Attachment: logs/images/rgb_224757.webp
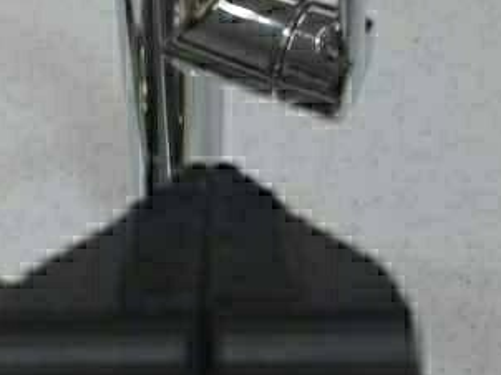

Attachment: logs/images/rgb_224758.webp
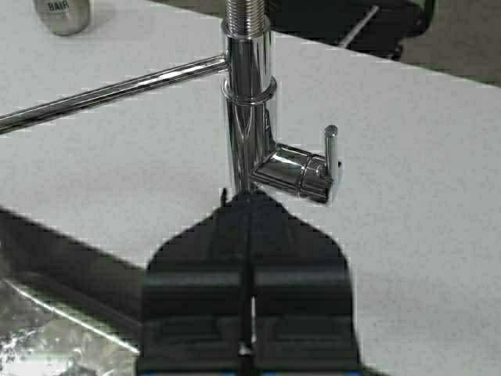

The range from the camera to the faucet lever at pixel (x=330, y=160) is 35 cm.
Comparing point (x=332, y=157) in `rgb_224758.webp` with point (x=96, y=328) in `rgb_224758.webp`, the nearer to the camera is point (x=332, y=157) in `rgb_224758.webp`.
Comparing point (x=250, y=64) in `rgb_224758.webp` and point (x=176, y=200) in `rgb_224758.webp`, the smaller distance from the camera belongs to point (x=250, y=64) in `rgb_224758.webp`.
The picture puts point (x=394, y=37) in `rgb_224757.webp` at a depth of 60 cm.
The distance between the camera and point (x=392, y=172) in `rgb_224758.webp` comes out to 63 cm.
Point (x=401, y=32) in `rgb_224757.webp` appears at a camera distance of 60 cm.
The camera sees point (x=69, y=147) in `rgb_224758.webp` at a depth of 66 cm.
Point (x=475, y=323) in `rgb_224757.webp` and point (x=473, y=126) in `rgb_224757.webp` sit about 11 cm from each other.
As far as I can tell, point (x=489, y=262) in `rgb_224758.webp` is 54 cm from the camera.
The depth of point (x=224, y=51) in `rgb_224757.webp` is 35 cm.
